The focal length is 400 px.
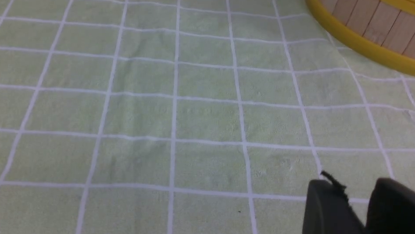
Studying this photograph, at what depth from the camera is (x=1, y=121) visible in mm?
250

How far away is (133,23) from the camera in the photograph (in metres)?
0.339

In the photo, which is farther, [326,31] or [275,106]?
[326,31]

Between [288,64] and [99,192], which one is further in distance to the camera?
[288,64]

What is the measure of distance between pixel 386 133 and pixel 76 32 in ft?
0.822

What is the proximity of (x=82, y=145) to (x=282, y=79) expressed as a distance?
16.2 centimetres

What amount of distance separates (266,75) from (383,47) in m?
0.110

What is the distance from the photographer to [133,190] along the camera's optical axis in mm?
229

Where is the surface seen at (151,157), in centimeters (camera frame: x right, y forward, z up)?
(-3.5, 24.6, -2.5)

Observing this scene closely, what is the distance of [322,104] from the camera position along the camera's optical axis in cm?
30.2

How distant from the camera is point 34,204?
21.6 centimetres

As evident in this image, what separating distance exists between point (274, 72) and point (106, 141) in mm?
147

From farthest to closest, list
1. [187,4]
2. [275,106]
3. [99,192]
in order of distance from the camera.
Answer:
[187,4] > [275,106] > [99,192]

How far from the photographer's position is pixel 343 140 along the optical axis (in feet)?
0.919

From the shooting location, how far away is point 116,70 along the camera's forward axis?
0.296 meters

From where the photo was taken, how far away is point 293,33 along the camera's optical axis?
0.362 metres

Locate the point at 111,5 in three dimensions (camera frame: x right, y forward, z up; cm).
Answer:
(-8.6, 35.2, 10.0)
